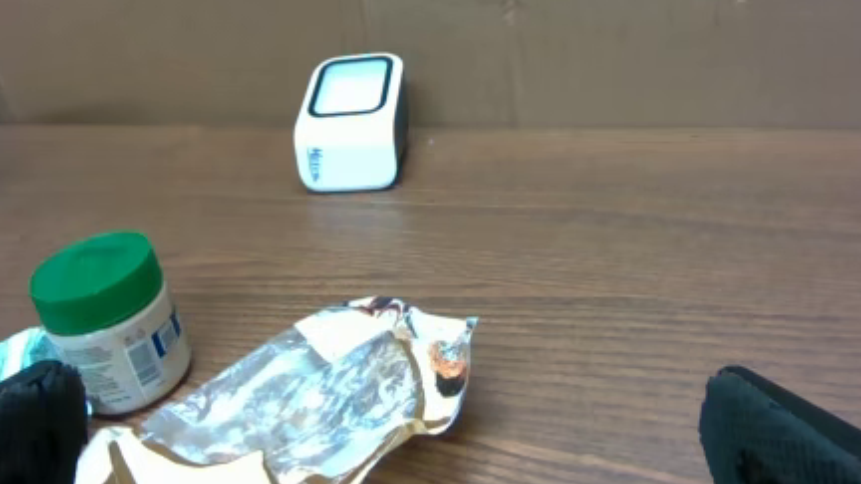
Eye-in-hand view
To get to the white barcode scanner, must the green-lidded jar move right or left in the picture?
right

Hey, in this wrist-cam shot, is the green-lidded jar down or up from the white barcode scanner?
down

Suppose the green-lidded jar doesn't move. Would the white barcode scanner have to travel farther from the camera or closer to the camera to reach it?
closer

